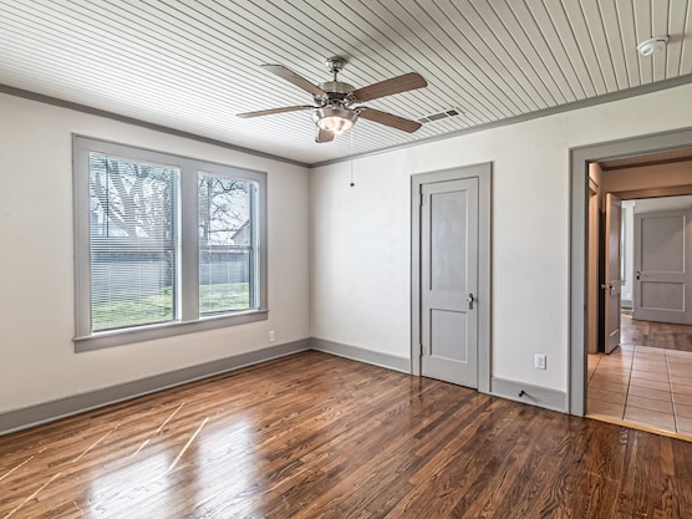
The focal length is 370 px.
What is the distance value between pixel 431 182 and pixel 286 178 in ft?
6.80

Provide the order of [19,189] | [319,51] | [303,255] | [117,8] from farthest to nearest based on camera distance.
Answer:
1. [303,255]
2. [19,189]
3. [319,51]
4. [117,8]

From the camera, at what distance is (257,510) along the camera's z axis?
6.85 feet

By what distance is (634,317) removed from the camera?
7815 mm

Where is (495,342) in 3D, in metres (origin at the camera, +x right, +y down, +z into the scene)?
(1.53, 0.85, 3.82)

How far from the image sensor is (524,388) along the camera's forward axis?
362 cm

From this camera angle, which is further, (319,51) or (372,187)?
(372,187)

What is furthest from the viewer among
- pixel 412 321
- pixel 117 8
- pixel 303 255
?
pixel 303 255

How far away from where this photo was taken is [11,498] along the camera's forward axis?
2.19 meters

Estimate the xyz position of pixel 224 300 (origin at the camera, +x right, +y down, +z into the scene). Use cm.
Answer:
(-150, 51, 460)

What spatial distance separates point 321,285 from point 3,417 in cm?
359

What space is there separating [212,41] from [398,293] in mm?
3266

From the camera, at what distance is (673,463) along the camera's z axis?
256cm

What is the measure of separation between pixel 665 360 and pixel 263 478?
5.42 metres

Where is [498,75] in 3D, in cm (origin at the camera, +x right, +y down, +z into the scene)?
(113, -137, 277)

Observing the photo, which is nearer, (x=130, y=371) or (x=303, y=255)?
(x=130, y=371)

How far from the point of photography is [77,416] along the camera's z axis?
327 centimetres

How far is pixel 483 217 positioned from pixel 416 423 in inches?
83.7

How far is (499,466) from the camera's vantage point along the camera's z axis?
100 inches

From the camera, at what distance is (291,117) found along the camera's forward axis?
360 centimetres

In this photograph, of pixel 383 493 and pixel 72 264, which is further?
pixel 72 264

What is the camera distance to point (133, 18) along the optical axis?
207 centimetres

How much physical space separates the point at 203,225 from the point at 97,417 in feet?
7.02
